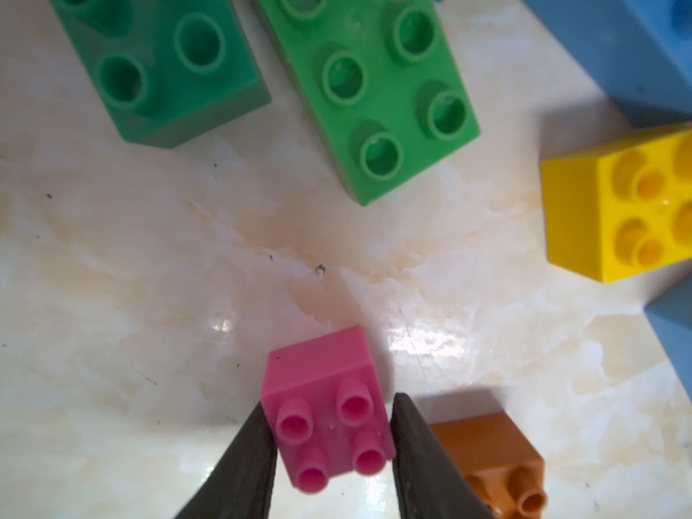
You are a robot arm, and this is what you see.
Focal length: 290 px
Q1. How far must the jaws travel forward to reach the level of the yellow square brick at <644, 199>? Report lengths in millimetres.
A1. 5 millimetres.

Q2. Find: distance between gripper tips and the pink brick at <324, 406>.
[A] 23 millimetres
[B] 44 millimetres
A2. A

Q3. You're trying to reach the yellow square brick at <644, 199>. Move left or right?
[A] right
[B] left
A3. A

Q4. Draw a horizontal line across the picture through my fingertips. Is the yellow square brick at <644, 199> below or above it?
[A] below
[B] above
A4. B

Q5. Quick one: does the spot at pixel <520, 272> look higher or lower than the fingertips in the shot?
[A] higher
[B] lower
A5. A

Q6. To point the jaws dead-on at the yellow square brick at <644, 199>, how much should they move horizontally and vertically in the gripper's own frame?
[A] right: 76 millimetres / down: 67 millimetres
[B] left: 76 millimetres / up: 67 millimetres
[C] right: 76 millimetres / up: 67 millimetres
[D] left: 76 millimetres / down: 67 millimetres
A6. C

